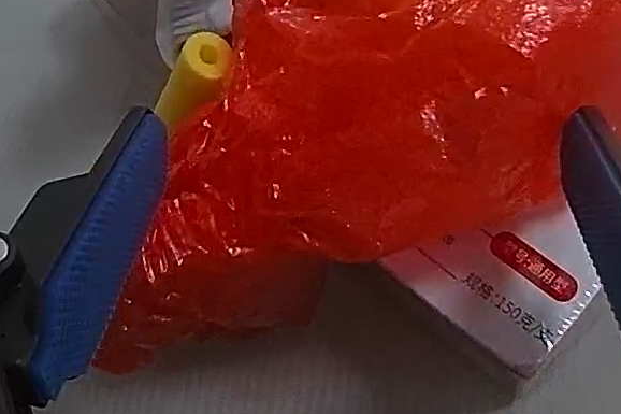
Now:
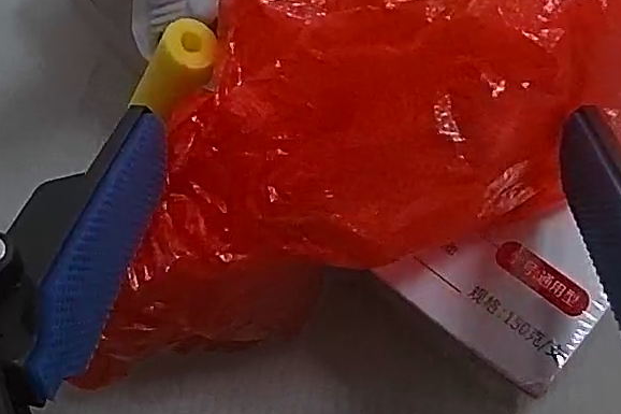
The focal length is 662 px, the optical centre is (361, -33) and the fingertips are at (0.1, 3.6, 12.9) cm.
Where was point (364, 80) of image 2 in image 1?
[359, 84]
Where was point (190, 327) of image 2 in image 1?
[204, 316]
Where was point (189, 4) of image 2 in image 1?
[208, 15]
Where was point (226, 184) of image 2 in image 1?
[233, 183]
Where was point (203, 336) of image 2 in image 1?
[218, 324]
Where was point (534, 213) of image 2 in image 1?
[526, 209]
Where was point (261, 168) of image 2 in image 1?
[265, 167]
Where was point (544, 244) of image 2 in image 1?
[535, 235]
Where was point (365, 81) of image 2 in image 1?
[360, 85]
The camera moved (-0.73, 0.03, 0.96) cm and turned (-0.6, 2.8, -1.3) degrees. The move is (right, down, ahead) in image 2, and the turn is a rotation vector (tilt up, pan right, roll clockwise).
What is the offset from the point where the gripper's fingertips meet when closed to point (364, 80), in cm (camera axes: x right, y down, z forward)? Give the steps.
In image 1: (359, 84)
Lens distortion: small
With the camera's turn undone = (359, 84) rotated by (0.6, -2.8, 1.3) degrees = (324, 77)
Shift in x = 324 - 364 = -40 px
Pixels from centre = 324 - 361 = -37 px
Depth = (focal length · move right - pixels from centre · move ahead) / shift = (662 · (-0.73) - (-37) · 0.96) / (-40) = (-483.26 - (-35.52)) / (-40) = -447.74 / (-40) = 11.2 cm
Right of the camera = (x - centre x) · depth / focal length = (364 - 361) · 11.2 / 662 = 0.1 cm
Down from the camera = (y - centre y) · depth / focal length = (80 - (-33)) · 11.2 / 662 = 1.9 cm
From the fingertips = (right, down, depth) - fingertips = (0.1, 1.9, 11.2) - (0.1, 3.6, 12.9) = (0.0, -1.7, -1.7) cm
Between the fingers? no
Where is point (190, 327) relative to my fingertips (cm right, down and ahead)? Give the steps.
In image 1: (204, 316)
Lens distortion: noticeable, but triangulation still works here
With the camera's turn undone = (204, 316) rotated by (0.6, -2.8, 1.3) degrees = (162, 308)
Shift in x = 162 - 190 = -28 px
Pixels from centre = 162 - 361 = -199 px
Depth = (focal length · move right - pixels from centre · move ahead) / shift = (662 · (-0.73) - (-199) · 0.96) / (-28) = (-483.26 - (-191.04)) / (-28) = -292.22 / (-28) = 10.4 cm
Right of the camera ≈ -3.1 cm
Down from the camera ≈ 6.5 cm
From the fingertips = (right, down, depth) - fingertips = (-3.1, 6.5, 10.4) - (0.1, 3.6, 12.9) = (-3.2, 2.9, -2.5) cm
Between the fingers? no
